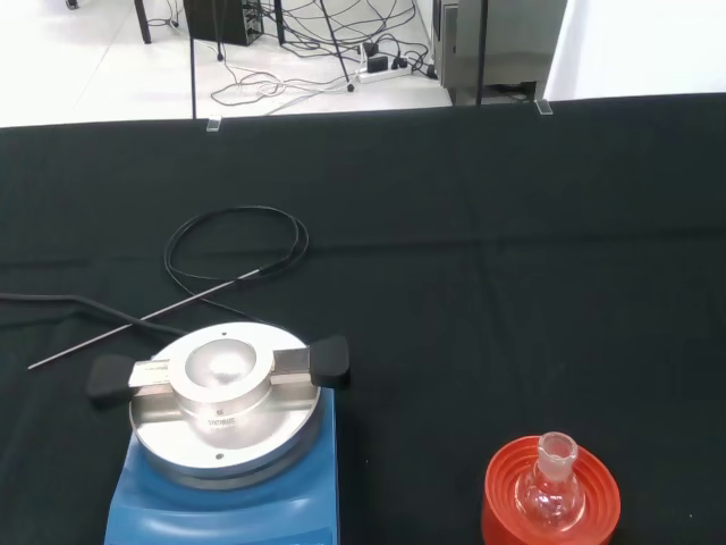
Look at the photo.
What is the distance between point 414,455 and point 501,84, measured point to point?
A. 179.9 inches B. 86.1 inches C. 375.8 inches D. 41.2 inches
B.
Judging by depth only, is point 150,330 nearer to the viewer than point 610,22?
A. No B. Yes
B.
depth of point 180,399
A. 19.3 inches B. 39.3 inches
A.
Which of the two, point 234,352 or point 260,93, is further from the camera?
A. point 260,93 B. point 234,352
A.
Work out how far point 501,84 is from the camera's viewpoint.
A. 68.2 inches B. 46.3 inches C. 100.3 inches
C.
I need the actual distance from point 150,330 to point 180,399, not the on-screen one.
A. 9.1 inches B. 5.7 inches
A.
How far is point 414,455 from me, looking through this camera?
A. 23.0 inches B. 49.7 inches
A.
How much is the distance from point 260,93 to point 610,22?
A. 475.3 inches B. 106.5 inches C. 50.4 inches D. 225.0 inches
C.
